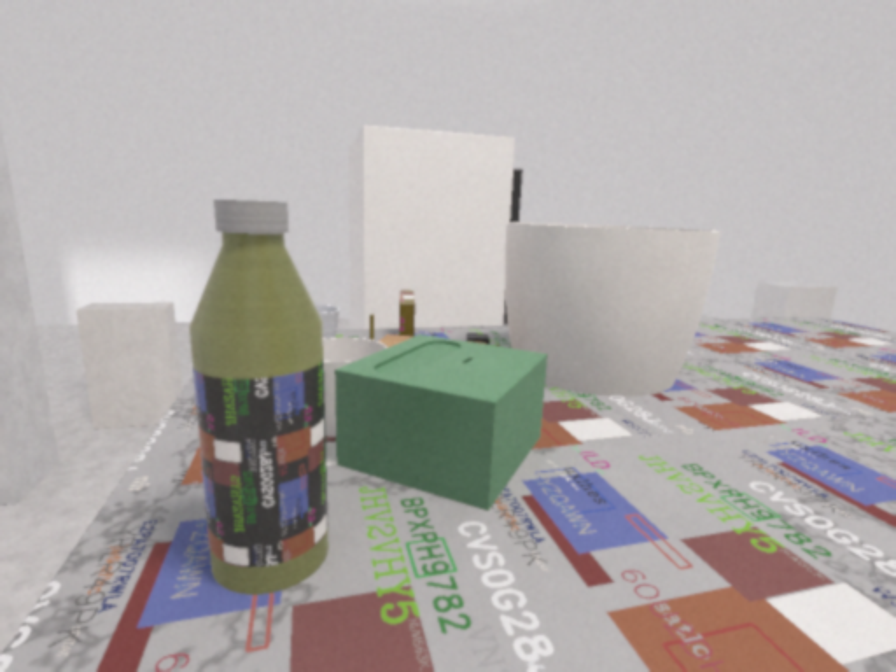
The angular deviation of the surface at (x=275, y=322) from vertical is 24 degrees.
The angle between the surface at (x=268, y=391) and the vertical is 0 degrees.
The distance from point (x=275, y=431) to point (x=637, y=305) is 0.360 meters.
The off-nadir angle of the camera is 76 degrees.
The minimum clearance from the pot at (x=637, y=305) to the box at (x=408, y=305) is 0.116 meters.
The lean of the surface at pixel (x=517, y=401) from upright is 0 degrees.
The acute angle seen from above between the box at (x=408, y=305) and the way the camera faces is 5 degrees.
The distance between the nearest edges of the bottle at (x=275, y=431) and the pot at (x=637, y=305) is 0.291 meters.
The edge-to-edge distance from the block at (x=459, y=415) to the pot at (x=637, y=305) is 0.108 meters.
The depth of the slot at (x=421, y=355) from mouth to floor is 0.003 meters.
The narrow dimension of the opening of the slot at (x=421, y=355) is 0.032 meters.
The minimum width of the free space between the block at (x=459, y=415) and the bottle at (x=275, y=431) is 0.061 meters.
